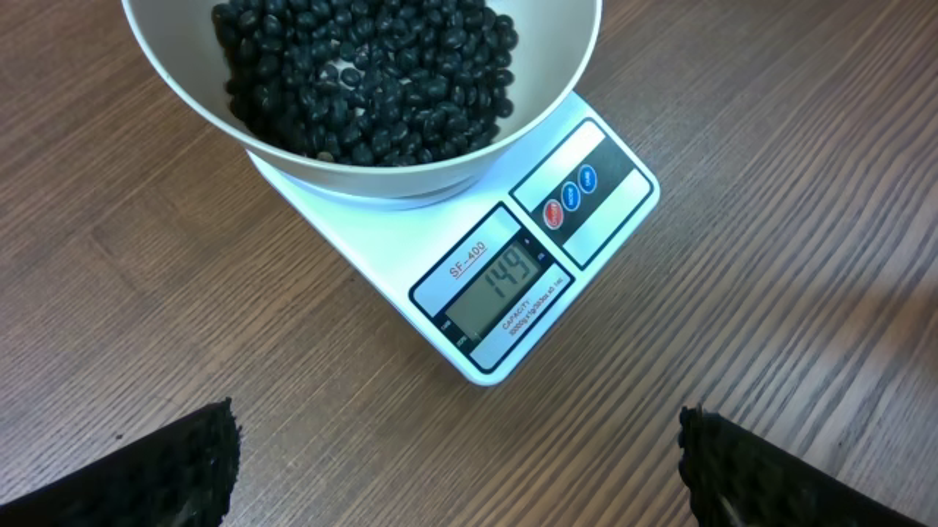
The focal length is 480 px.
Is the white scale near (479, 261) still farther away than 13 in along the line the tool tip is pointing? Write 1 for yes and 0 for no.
0
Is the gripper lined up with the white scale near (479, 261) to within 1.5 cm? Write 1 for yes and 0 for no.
0
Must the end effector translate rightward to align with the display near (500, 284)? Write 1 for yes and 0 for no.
1
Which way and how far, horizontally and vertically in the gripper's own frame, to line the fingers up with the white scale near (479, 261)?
0.5 cm right, 3.0 cm down
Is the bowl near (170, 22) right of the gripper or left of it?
left
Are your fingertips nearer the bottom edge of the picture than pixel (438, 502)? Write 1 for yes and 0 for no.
0
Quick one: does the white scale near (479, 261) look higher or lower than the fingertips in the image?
higher
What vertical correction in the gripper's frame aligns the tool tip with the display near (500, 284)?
4.0 cm down
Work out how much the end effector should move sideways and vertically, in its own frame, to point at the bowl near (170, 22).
10.7 cm left, 7.6 cm up
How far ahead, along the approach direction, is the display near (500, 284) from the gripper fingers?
13.7 cm
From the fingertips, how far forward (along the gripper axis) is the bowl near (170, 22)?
11.8 cm
